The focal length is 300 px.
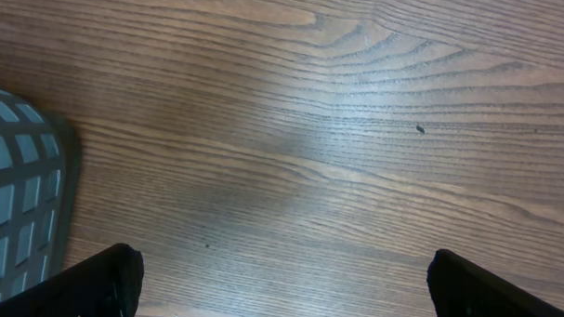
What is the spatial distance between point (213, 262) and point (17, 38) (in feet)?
0.825

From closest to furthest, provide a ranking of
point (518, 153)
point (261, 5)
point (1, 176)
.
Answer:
point (1, 176)
point (261, 5)
point (518, 153)

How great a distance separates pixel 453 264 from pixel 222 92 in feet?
0.713

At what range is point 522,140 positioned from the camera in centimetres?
27.0

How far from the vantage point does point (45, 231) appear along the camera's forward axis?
0.216 meters

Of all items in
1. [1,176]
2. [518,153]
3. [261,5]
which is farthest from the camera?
[518,153]

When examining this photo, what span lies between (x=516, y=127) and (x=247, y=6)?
0.854 ft

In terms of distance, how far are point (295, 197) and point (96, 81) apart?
0.198 meters

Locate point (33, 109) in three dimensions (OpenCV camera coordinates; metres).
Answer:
(-0.176, -0.035, 0.213)

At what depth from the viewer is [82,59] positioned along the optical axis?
0.251 metres

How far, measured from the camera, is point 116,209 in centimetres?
27.1

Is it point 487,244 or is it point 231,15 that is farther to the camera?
point 487,244

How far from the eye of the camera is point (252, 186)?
27.1 cm

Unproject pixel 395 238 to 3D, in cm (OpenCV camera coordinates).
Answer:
(10.6, 7.5, 28.2)

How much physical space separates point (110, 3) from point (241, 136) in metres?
0.152

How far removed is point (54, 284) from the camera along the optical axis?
0.066 meters

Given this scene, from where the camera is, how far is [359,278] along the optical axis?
0.287m

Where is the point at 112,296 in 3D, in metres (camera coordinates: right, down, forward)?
(-0.047, 0.038, 0.084)

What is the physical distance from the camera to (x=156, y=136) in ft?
0.859

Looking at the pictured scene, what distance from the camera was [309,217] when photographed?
0.277 m

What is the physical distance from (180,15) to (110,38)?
0.203ft

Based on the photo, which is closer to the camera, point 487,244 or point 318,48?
point 318,48
